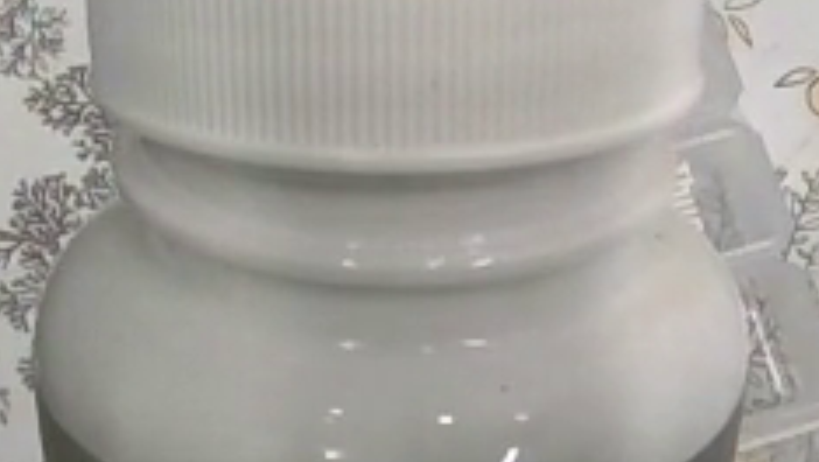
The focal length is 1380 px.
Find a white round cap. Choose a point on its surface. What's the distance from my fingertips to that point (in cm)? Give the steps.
Where the fingertips would meet: pixel (391, 448), depth ≈ 14.9 cm
White round cap: pixel (376, 12), depth ≈ 7.0 cm
Forward = object depth − fingertip depth = 7.0 − 14.9 = -7.9 cm
Right of the fingertips ≈ 0.0 cm
Down from the fingertips ≈ -3.2 cm
Straight-line distance = √(forward² + right² + down²) = √((-7.9)² + 0.0² + (-3.2)²) = 8.5 cm
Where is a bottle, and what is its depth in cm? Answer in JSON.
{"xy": [390, 351], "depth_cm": 7.8}
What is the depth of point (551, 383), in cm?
8.0
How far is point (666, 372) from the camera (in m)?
0.084
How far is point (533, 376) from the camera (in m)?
0.079
